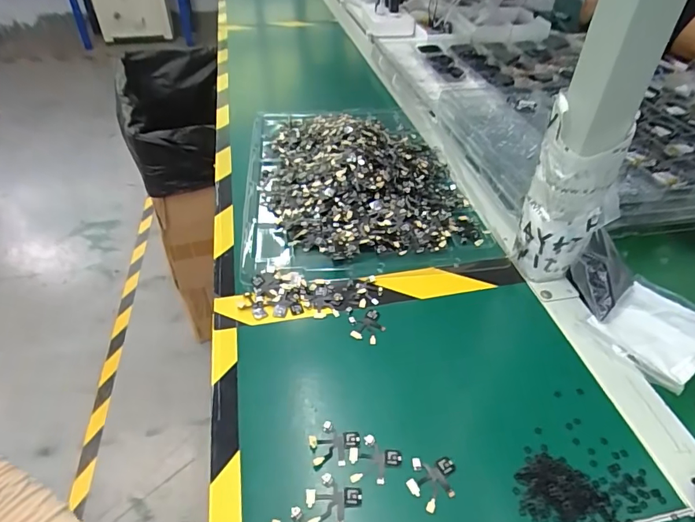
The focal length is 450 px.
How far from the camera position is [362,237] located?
47.7cm

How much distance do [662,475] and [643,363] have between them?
0.312 feet

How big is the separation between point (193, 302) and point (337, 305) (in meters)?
0.981

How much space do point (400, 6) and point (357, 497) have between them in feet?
3.752

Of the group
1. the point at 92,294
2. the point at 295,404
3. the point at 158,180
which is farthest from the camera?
the point at 92,294

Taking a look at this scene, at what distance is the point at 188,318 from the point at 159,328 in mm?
113

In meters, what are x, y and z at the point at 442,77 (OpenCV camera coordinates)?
(0.173, -0.335, 0.825)

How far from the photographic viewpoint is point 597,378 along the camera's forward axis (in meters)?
0.369

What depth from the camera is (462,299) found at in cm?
43.5

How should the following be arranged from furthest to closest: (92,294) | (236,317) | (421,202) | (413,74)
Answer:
(92,294), (413,74), (421,202), (236,317)

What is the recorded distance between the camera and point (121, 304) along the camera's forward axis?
147.9 cm

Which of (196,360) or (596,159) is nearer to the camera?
(596,159)

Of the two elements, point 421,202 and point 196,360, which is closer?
point 421,202

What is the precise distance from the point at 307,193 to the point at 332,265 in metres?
0.122

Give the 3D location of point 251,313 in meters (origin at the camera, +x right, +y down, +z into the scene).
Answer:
(-0.087, 0.048, 0.411)

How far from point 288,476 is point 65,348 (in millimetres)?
1355

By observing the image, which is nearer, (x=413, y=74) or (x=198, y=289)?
(x=413, y=74)

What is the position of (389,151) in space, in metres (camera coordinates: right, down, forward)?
(0.056, -0.145, 0.600)

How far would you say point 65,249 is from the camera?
170.3 centimetres

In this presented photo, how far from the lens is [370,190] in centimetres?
52.8

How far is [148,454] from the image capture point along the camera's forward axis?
3.575 ft

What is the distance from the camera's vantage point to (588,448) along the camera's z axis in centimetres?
32.3

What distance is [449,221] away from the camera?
513 mm
